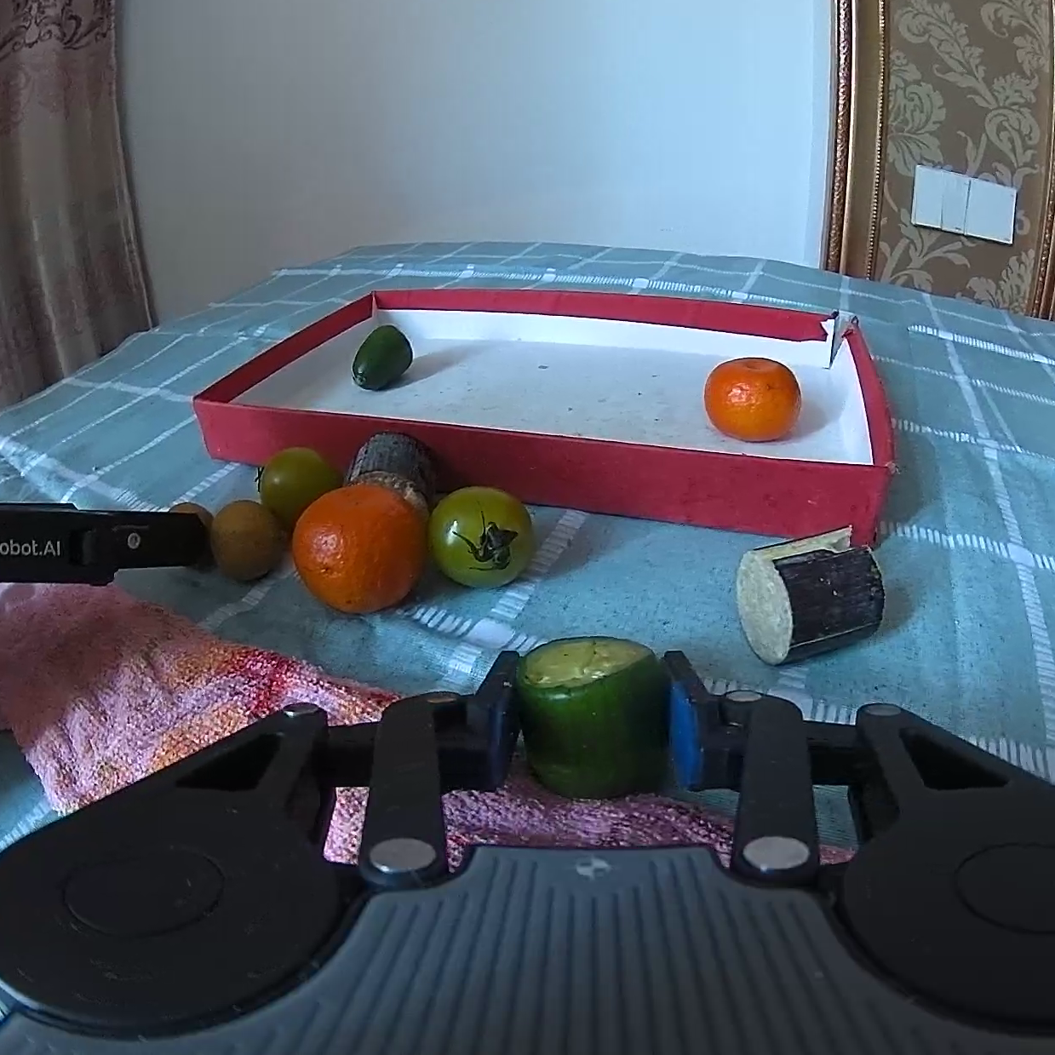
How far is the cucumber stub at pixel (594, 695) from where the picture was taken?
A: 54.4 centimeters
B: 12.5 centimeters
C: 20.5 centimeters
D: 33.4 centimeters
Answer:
B
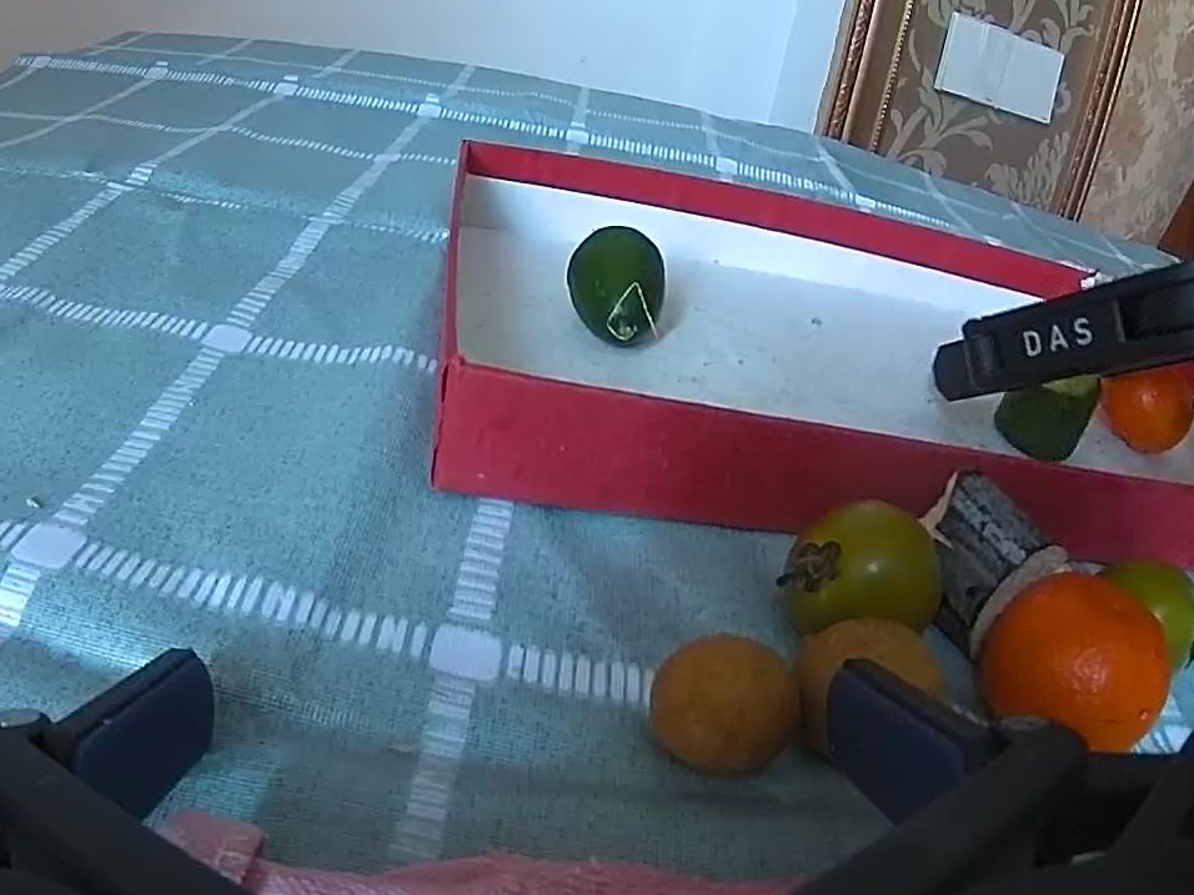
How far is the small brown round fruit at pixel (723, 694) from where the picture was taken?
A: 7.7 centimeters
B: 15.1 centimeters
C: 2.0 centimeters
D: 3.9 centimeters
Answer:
B
